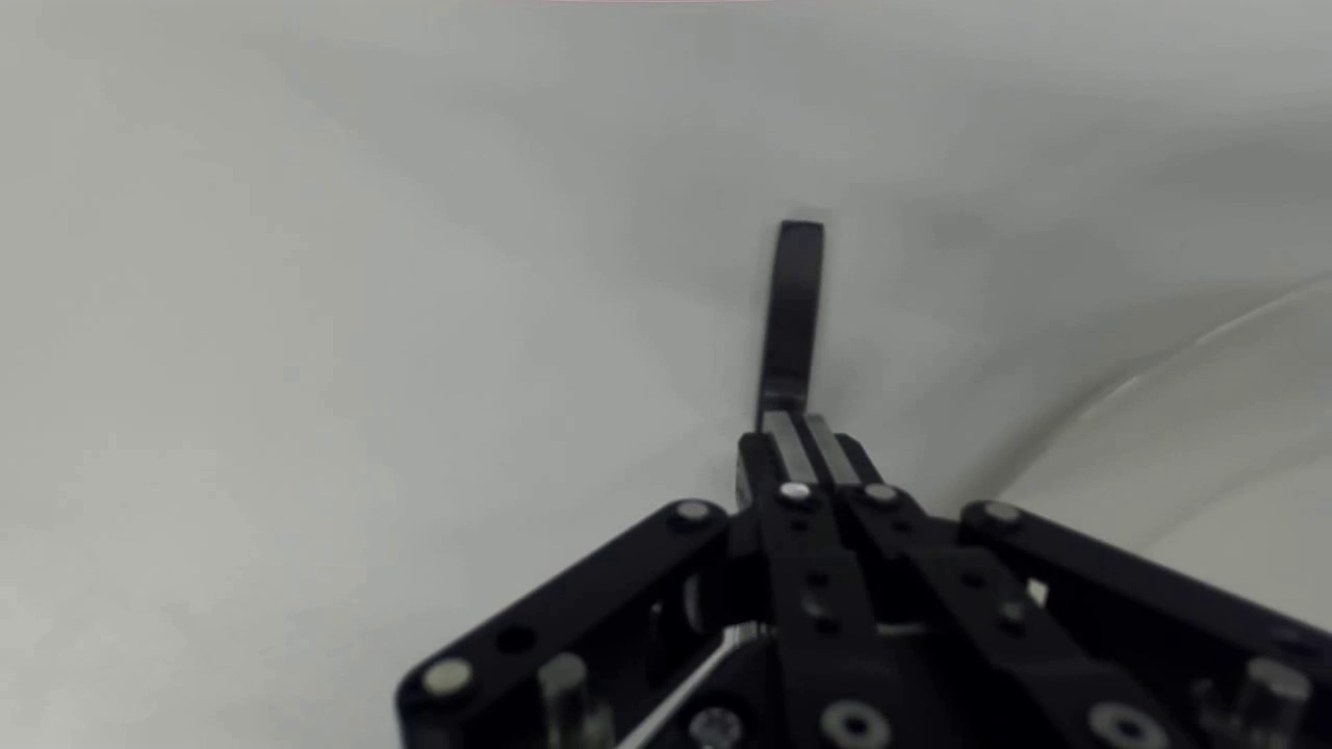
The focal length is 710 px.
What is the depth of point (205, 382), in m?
0.184
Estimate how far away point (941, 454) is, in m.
0.174
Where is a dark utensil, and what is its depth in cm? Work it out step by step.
Position in the image: (793, 303)
Endpoints: (782, 408), (802, 220)
Size in pixels = sqrt((802 - 782)^2 + (408 - 220)^2) = 189 px
Physical size ≈ 4.4 cm
Depth = focal length * physical size / size in pixels = 710 * 4.4 / 189 = 16.5 cm
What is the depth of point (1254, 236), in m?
0.157
